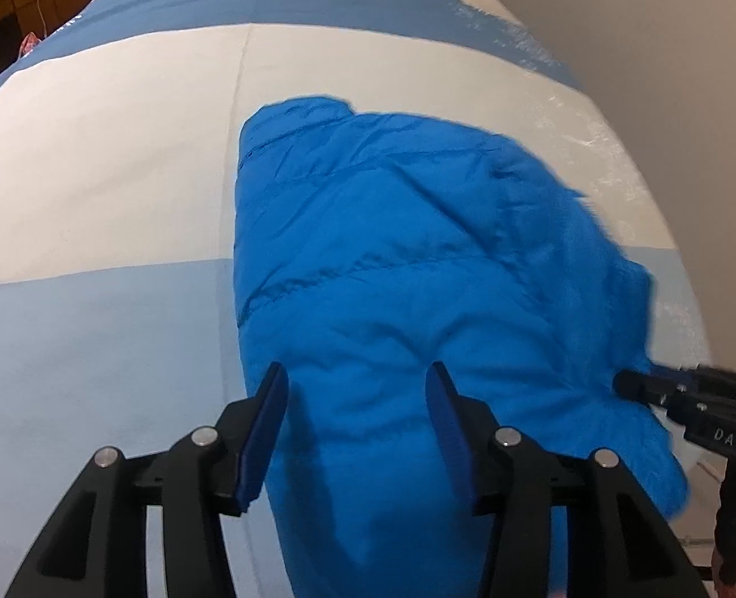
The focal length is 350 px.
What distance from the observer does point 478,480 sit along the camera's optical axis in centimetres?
6.6

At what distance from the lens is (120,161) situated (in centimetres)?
21.5

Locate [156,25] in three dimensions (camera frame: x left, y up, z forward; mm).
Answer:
(278, 360, 285)

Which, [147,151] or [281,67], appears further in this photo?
[281,67]

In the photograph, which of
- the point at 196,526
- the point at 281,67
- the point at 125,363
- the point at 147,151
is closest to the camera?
the point at 196,526

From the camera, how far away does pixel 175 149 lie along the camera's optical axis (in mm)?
232

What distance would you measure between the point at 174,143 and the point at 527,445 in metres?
0.303

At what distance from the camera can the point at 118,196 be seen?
20.6 centimetres

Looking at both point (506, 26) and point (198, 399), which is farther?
point (506, 26)

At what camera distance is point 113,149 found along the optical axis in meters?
0.217

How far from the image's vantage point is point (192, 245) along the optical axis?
0.209 m

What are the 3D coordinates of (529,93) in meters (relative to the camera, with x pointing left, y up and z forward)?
(-0.247, 0.307, 0.415)

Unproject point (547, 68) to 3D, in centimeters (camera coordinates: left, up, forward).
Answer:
(-35.7, 44.7, 50.2)

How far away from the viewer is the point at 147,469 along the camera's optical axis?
2.61 inches

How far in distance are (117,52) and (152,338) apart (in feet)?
1.236

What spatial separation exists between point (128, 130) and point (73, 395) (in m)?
0.225

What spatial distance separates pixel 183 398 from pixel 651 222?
0.616 m

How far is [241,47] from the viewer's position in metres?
0.298

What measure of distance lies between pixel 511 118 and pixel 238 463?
17.56 inches

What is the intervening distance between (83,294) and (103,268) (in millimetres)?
23

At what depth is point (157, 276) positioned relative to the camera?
0.641ft

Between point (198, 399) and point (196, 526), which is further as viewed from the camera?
point (198, 399)

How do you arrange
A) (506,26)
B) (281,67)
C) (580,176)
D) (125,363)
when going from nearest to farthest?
1. (125,363)
2. (281,67)
3. (580,176)
4. (506,26)
